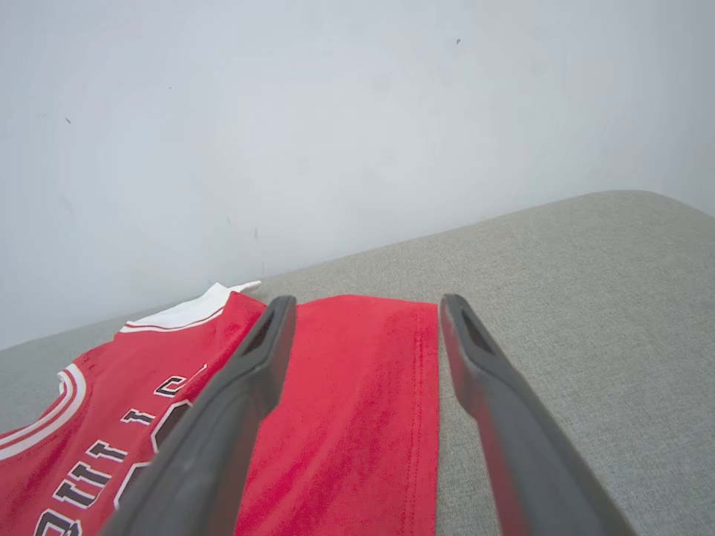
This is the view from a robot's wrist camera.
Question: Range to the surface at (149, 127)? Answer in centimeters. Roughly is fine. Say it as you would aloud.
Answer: fifty-four centimetres

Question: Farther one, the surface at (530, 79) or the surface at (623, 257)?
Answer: the surface at (530, 79)

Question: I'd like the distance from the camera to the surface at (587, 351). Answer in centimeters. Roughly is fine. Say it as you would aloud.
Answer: twenty-five centimetres

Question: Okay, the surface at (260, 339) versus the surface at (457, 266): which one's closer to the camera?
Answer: the surface at (260, 339)

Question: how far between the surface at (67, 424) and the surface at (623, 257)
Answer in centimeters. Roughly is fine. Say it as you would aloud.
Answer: fifty-one centimetres

